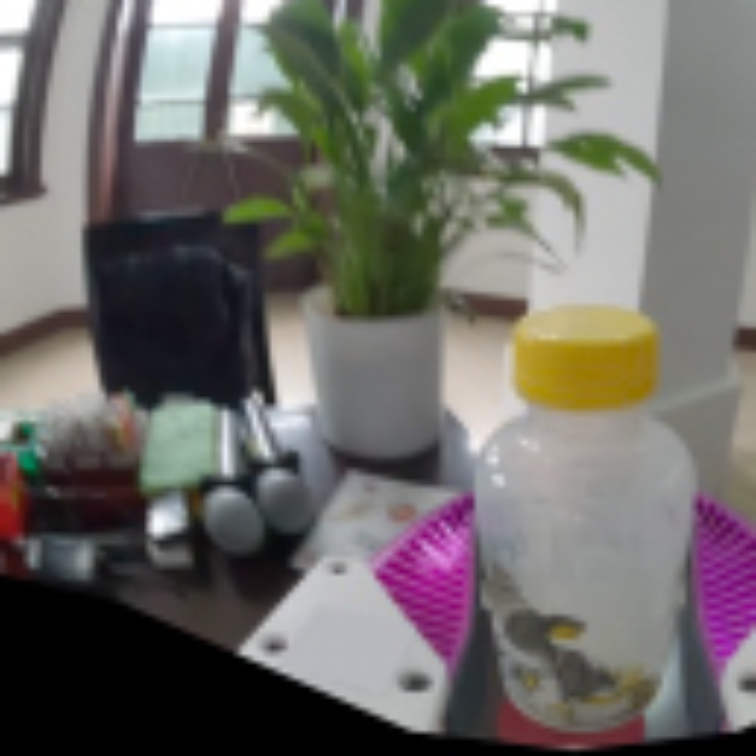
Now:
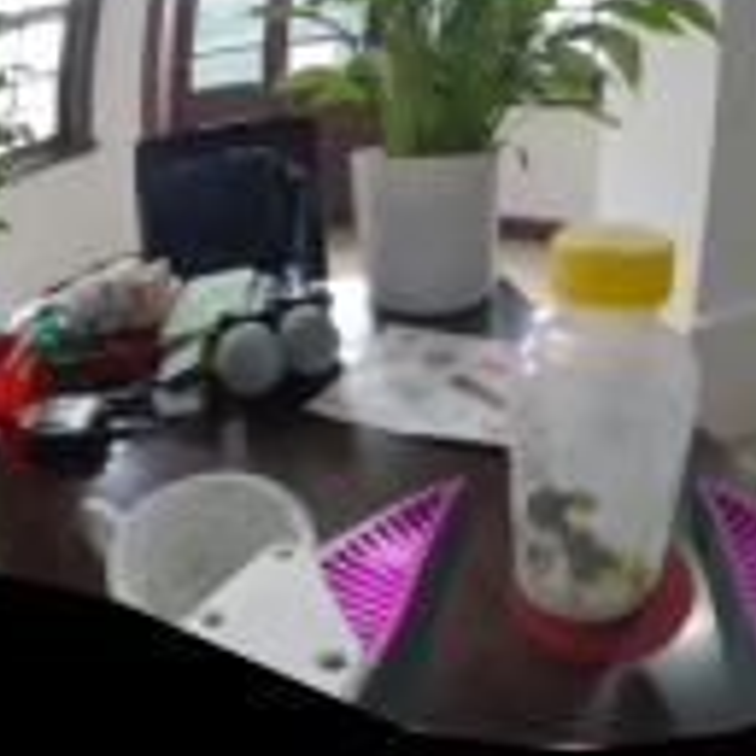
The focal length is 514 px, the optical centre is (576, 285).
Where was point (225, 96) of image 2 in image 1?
[167, 150]
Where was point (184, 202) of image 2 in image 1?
[133, 299]
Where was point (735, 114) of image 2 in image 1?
[668, 216]
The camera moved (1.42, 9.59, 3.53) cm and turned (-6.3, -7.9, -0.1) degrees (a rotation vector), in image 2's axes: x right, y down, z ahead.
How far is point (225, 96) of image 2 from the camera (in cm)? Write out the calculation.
Same point in image 1: (167, 150)
Lens distortion: too large to triangulate
Estimated depth ≈ 270.1 cm
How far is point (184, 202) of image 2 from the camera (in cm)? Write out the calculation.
Same point in image 1: (133, 299)
Lens distortion: too large to triangulate
Estimated depth ≈ 71.2 cm
